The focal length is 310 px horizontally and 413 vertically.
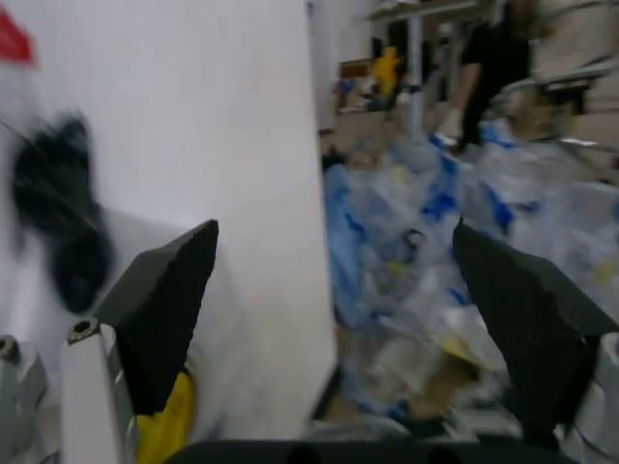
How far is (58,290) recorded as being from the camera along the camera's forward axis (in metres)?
0.266

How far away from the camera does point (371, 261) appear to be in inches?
40.97

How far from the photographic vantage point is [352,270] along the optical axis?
1060 millimetres

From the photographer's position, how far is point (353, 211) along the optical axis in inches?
44.42

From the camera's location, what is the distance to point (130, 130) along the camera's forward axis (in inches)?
13.45

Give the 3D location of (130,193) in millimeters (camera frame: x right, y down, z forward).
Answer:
(-196, -32, 345)

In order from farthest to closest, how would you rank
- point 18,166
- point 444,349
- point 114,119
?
point 444,349 > point 114,119 > point 18,166

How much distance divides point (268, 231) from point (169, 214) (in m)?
0.208

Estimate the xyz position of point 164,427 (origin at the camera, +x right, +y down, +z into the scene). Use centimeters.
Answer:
(-16.5, 16.8, 35.9)

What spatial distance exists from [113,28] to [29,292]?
206 mm

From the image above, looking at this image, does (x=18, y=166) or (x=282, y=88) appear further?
(x=282, y=88)

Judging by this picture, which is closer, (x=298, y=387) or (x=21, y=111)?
(x=21, y=111)

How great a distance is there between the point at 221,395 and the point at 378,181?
83.5 cm

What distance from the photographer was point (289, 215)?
0.631 m

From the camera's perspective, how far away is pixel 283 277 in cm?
62.0

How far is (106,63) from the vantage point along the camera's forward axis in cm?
31.7

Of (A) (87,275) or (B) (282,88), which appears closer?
(A) (87,275)

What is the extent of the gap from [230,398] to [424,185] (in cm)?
90.7

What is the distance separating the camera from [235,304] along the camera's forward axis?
468 mm

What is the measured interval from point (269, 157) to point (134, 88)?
25.0 centimetres

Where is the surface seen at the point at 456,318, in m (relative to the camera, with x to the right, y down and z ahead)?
(0.403, 0.176, 0.861)

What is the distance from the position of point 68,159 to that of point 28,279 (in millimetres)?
86

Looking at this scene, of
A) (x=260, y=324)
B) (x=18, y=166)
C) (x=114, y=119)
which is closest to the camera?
(x=18, y=166)
